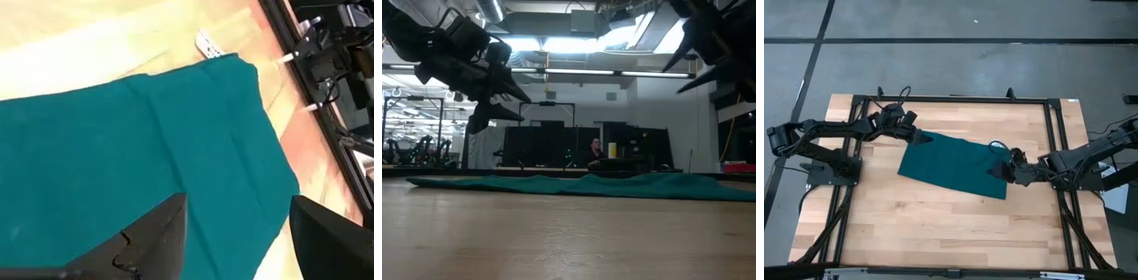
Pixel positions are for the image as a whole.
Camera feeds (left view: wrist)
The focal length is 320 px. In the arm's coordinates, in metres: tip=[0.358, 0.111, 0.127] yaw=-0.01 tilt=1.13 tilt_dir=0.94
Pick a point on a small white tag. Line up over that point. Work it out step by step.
Small white tag: at (210, 44)
Where the gripper would land: (49, 251)
Offset right in the image ≈ 0.134 m
Offset up in the image ≈ 0.264 m
Image right, in the arm's axes = (cos(yaw), sin(yaw)) = (cos(-0.01), sin(-0.01)) = (1.000, -0.010)
Image up, in the arm's axes = (-sin(yaw), cos(yaw)) = (0.010, 1.000)
Move = offset right × image right + offset up × image up = 0.134 × (1.000, -0.010) + 0.264 × (0.010, 1.000) = (0.137, 0.263) m
Goal = tip + move = (0.358, 0.111) + (0.137, 0.263) = (0.495, 0.374) m
Length of the move = √(0.137² + 0.263²) = 0.297 m
Lined up before moving (within 0.02 m)? 0.297 ≥ 0.02, so no
